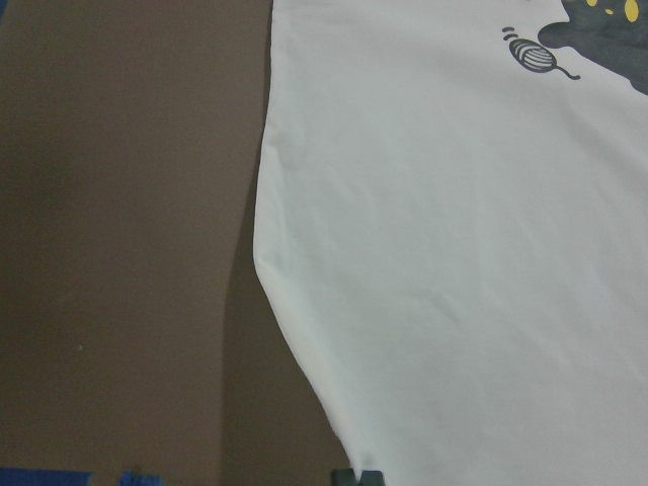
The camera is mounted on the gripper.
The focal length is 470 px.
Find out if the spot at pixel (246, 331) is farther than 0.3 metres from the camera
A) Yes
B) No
B
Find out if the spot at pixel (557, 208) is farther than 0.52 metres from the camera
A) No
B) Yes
A
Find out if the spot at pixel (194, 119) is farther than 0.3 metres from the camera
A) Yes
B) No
B
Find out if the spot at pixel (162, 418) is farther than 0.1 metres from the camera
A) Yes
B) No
A
